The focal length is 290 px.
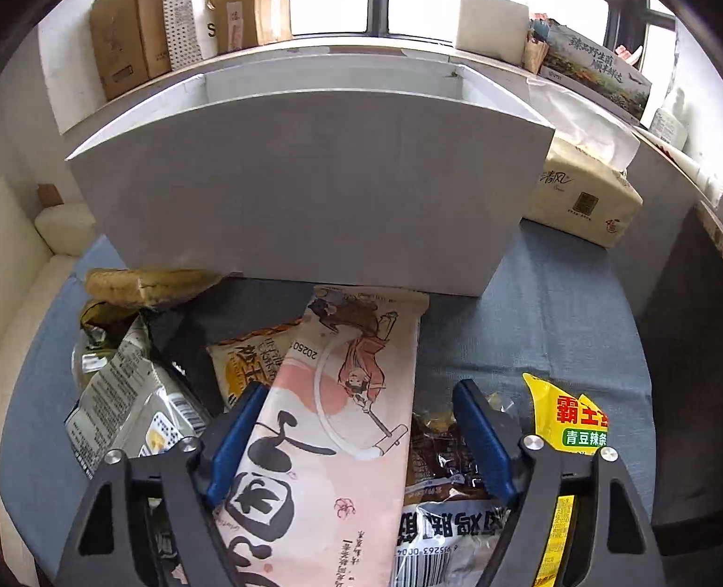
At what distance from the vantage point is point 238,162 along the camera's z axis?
0.376ft

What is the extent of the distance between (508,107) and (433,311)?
13.7 centimetres

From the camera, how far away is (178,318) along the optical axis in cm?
16.5

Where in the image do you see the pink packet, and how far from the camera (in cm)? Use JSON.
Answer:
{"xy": [335, 406], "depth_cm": 10.1}

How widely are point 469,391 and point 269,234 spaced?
126 millimetres

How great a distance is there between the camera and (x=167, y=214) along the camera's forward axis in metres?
0.139

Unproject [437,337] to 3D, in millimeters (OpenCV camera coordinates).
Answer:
(44, 26, 163)

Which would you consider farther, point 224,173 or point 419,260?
point 419,260

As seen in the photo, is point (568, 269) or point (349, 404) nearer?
point (349, 404)

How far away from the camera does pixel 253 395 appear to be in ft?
0.310

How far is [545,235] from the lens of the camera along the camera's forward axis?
0.751ft

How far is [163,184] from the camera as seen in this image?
12.2 cm

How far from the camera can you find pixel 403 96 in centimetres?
8.9

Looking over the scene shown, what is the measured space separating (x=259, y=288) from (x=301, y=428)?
0.372 feet

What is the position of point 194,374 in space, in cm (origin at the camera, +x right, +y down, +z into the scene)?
(-9.8, 4.6, 14.3)

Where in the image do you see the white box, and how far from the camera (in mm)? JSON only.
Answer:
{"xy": [317, 192], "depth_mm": 128}

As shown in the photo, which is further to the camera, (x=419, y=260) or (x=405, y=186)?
(x=419, y=260)

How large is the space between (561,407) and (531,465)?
0.074m

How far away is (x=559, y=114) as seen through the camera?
0.607ft
